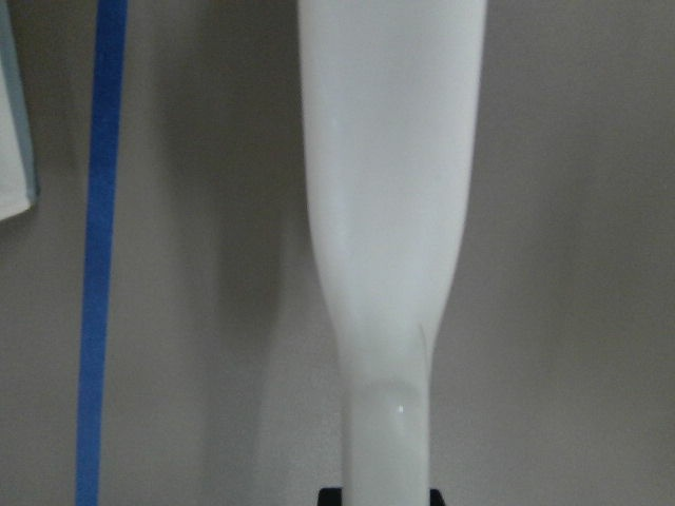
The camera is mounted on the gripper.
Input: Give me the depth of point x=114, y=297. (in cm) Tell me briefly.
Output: In this image, the depth of point x=114, y=297 is roughly 20.3 centimeters.
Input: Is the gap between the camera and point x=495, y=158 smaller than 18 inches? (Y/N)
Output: Y
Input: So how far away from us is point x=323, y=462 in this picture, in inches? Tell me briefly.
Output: The depth of point x=323, y=462 is 9.6 inches.
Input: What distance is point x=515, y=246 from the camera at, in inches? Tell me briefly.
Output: The camera sees point x=515, y=246 at a depth of 9.1 inches.
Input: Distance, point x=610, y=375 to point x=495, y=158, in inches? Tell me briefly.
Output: The Euclidean distance from point x=610, y=375 to point x=495, y=158 measures 5.6 inches.
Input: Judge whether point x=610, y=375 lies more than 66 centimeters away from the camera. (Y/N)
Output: N
